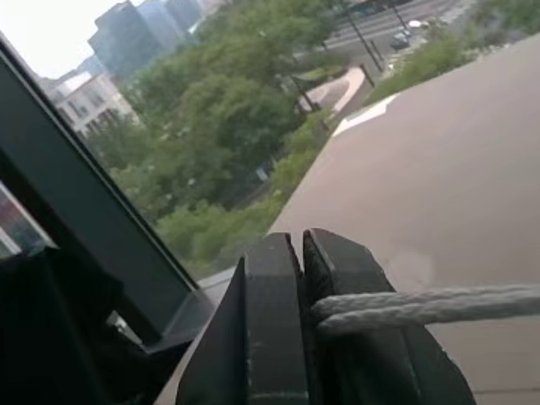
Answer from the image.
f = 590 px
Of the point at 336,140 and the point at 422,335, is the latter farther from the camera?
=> nope
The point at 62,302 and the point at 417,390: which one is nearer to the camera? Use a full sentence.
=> Of the point at 62,302 and the point at 417,390, the camera is closer to the point at 417,390.
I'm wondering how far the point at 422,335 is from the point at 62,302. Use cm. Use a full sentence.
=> The point at 62,302 and the point at 422,335 sit about 84.0 cm from each other.
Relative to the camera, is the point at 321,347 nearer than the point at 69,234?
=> yep
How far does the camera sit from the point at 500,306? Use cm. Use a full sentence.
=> The camera's distance to the point at 500,306 comes out to 6.5 cm.
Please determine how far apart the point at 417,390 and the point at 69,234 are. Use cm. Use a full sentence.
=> The point at 417,390 and the point at 69,234 are 111.4 cm apart.
